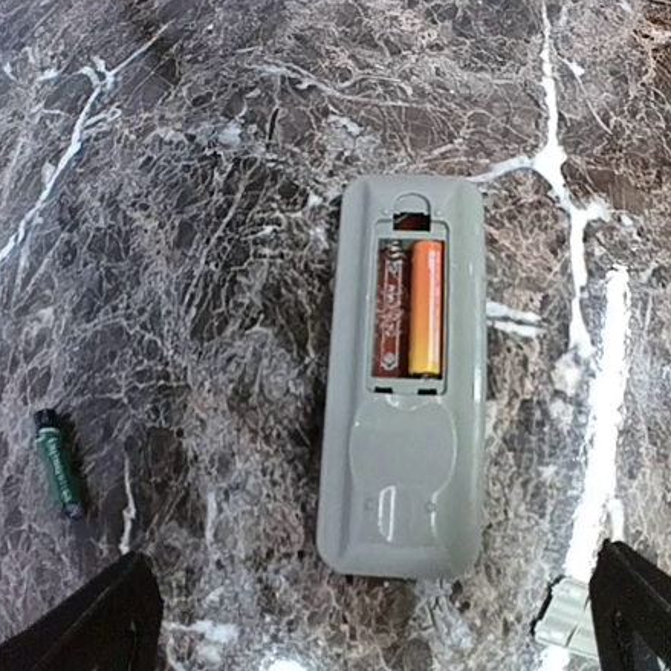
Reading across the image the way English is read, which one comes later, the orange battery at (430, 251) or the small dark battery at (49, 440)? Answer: The orange battery
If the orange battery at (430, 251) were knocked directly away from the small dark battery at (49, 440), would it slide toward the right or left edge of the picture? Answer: Right
